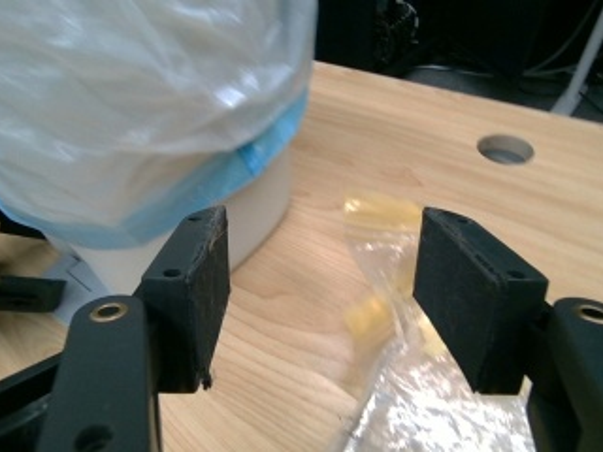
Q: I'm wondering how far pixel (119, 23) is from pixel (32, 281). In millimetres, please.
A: 194
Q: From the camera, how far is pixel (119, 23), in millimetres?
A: 149
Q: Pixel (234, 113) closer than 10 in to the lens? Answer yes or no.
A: Yes
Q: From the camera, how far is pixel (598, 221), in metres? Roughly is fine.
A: 0.32
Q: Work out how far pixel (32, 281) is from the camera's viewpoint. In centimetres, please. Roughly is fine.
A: 26
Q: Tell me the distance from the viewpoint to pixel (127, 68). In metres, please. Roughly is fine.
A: 0.16
